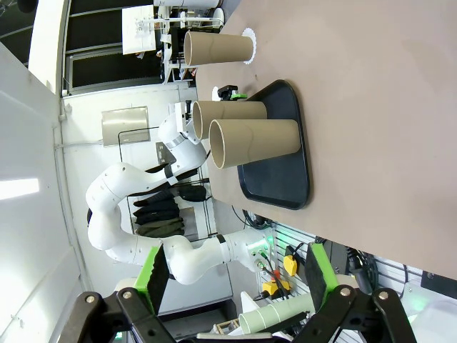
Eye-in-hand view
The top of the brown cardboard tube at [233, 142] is 16 centimeters above the tabletop.
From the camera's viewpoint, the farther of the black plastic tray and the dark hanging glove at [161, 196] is the dark hanging glove.
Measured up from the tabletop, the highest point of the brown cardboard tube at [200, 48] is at 16 centimeters.
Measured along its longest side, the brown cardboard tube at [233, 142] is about 17 centimeters.
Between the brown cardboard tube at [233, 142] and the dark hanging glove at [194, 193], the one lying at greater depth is the dark hanging glove.
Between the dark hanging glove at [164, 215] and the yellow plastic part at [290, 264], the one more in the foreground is the yellow plastic part.
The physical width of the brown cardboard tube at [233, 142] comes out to 7 centimeters.
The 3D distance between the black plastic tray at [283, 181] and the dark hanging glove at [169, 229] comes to 357 centimeters.
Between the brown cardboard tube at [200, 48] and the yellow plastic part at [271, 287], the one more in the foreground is the brown cardboard tube.
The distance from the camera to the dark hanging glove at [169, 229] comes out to 389 centimeters.
